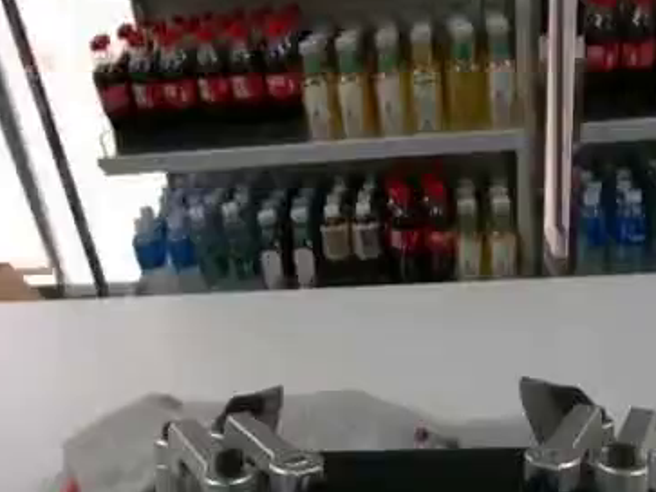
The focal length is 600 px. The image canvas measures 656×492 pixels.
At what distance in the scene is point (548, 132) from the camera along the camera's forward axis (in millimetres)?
1008

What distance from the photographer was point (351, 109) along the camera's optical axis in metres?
1.201

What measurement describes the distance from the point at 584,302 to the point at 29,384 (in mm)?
398

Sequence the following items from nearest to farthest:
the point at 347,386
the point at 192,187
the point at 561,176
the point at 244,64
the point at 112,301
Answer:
the point at 347,386, the point at 112,301, the point at 561,176, the point at 244,64, the point at 192,187

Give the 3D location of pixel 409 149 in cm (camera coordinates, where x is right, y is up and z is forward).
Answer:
(16.4, 19.1, 118.7)

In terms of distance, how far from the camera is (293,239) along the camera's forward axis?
1344 millimetres

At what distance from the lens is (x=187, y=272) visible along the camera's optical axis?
1.412m

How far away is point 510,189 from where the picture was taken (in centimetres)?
133.4

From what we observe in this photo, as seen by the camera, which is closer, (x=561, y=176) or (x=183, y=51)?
(x=561, y=176)

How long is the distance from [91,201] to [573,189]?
1650 mm

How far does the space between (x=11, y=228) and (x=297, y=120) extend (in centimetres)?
147.6

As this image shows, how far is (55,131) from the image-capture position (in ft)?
4.069

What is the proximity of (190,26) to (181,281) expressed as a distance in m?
0.557

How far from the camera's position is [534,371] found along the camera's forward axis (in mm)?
358

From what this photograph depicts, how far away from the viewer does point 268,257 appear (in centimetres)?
134.4

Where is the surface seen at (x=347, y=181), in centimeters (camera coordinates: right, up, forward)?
(5.1, 15.2, 143.8)

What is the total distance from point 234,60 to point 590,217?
0.775m

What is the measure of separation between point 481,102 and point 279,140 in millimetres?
413

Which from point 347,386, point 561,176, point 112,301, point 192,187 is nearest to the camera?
point 347,386

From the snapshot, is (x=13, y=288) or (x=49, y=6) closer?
(x=49, y=6)

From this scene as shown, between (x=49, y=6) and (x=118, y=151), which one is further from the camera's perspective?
(x=49, y=6)

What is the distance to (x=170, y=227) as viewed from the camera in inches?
54.00

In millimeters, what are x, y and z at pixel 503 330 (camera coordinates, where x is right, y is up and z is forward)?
(122, -58, 404)
